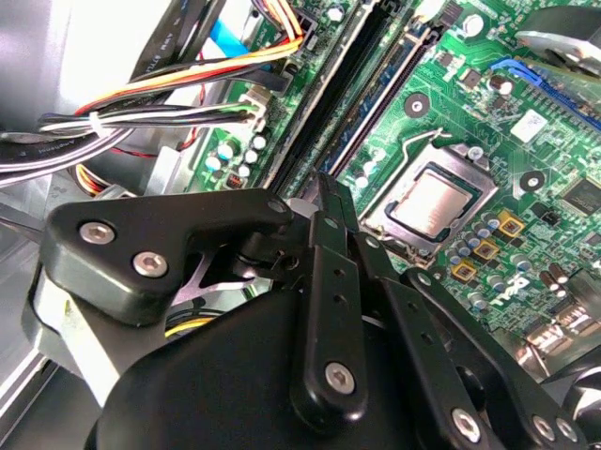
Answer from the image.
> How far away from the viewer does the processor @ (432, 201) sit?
20 centimetres
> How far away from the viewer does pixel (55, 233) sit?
7 centimetres
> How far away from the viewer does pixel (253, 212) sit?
11 centimetres
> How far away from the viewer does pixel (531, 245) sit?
21 centimetres
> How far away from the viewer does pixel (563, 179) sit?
19 centimetres
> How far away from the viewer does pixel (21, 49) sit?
19 centimetres
